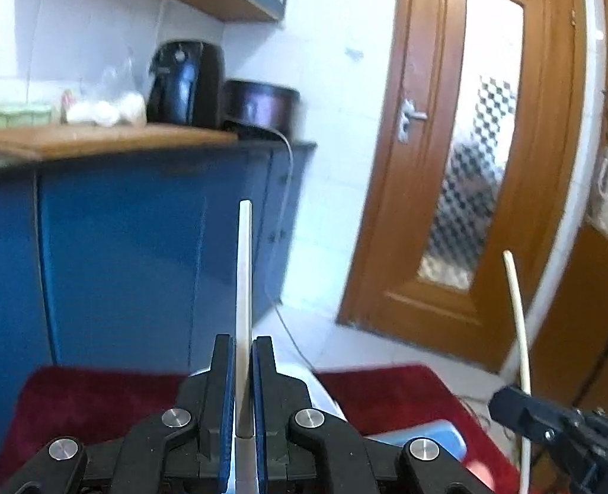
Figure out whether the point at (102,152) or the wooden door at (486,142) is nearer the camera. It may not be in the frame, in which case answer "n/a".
point at (102,152)

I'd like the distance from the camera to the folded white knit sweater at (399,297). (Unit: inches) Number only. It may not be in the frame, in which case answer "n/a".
n/a

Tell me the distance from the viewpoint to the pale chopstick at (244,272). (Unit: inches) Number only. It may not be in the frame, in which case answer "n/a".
6.0

